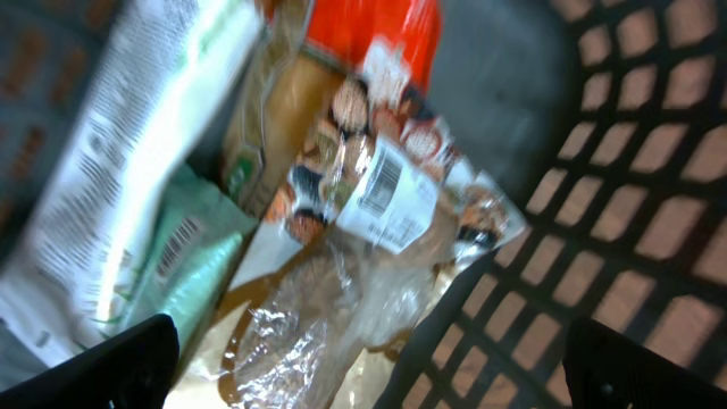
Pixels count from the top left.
Looking through the camera, the spot at pixel (390, 159) is about 14.9 cm away.
In this image, the depth of the spot at pixel (34, 49) is roughly 12.9 cm.
From the viewpoint of this photo, the spot at pixel (111, 17) is 14.9 cm away.
Along the camera's viewing axis, the spot at pixel (573, 172) is 20.5 cm out.
The depth at the spot at pixel (81, 297) is 16.6 cm.
In camera coordinates, the spot at pixel (164, 24) has a depth of 13.9 cm.
The depth at the spot at pixel (101, 365) is 6.9 cm.
